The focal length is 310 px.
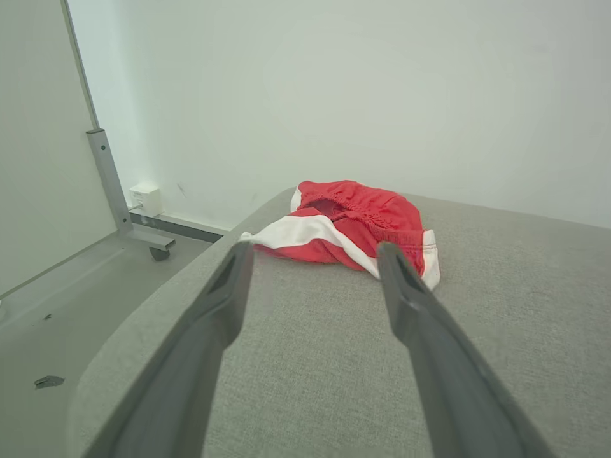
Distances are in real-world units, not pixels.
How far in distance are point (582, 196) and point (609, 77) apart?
0.216 meters

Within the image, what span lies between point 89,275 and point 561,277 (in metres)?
1.126

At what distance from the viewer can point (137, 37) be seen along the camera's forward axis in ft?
2.690

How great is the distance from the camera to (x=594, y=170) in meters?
0.578

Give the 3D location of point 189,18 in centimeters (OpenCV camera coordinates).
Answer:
(-27.8, -51.0, 74.8)

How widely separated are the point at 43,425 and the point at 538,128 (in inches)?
42.55

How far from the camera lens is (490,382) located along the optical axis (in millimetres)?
60

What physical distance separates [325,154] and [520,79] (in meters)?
0.409

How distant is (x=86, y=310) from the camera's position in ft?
2.606

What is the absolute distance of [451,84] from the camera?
61.2 cm

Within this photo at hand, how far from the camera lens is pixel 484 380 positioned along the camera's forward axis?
2.39 inches

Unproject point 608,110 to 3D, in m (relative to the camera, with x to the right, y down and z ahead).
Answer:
(0.543, -0.214, 0.536)

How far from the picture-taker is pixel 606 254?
0.353 meters

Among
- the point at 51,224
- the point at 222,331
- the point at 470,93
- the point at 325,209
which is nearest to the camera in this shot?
the point at 222,331

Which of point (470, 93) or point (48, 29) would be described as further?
point (48, 29)

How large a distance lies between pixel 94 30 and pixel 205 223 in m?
0.591

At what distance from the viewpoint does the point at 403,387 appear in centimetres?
22.5

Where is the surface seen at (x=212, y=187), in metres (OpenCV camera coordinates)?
(-0.279, -0.125, 0.929)

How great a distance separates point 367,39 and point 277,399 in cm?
67.3

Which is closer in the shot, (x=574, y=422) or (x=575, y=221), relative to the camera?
(x=574, y=422)

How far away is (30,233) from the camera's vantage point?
747mm

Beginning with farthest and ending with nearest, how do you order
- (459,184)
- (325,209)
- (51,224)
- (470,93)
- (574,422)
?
(51,224)
(459,184)
(470,93)
(325,209)
(574,422)
